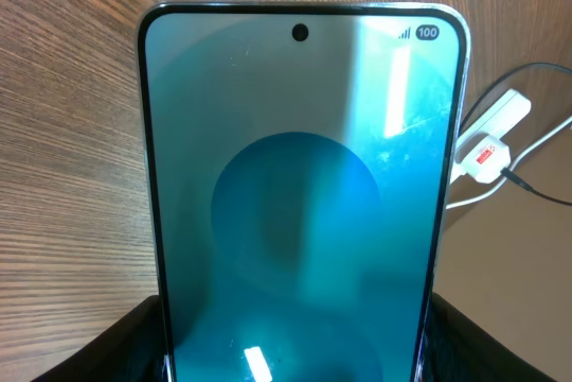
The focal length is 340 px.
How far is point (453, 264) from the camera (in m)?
0.78
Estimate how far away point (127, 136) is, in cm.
17.2
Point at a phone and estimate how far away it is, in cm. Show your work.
Location: (303, 94)
Edges: (149, 193), (445, 193)
Size in pixels = 445 - 149 = 296 px
Real size ≈ 6.9 cm
Depth = focal length * real size / size in pixels = 340 * 6.9 / 296 = 7.9 cm
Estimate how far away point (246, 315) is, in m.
0.09
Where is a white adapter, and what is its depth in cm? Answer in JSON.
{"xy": [510, 109], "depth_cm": 39.6}
